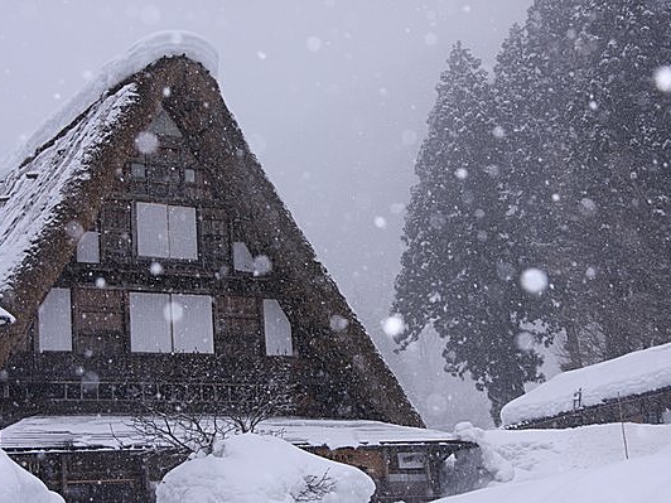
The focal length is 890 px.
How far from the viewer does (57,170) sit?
1113 cm

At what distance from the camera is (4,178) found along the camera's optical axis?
14.0 m

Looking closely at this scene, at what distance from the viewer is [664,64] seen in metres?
20.3

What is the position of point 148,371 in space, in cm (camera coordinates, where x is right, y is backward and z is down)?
(-237, -1121, 152)

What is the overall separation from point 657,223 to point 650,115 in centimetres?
249

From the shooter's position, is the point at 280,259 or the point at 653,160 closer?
the point at 280,259

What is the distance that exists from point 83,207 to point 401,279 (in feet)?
50.2

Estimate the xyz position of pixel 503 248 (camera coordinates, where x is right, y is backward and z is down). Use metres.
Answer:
(4.39, -23.23, -0.07)

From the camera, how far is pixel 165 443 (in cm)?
980

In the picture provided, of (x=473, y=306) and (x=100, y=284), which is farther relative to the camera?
(x=473, y=306)

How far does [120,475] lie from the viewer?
1041cm

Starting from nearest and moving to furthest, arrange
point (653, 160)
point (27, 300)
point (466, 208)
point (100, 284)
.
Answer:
1. point (27, 300)
2. point (100, 284)
3. point (653, 160)
4. point (466, 208)

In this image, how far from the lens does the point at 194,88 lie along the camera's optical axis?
12182 mm

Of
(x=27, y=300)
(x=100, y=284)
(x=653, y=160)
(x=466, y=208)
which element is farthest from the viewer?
(x=466, y=208)

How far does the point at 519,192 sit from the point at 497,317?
3808 millimetres

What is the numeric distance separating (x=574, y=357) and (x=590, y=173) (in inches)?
228

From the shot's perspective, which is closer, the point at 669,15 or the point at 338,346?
the point at 338,346

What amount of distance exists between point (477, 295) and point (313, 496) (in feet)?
52.7

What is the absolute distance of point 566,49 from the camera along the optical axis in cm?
2478

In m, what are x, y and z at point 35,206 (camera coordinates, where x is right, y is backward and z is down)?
(-3.59, -10.59, -0.54)

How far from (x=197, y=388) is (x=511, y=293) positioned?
1286 centimetres

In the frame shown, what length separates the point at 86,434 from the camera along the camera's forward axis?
9.65 meters

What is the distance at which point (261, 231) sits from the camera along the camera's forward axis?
12470mm
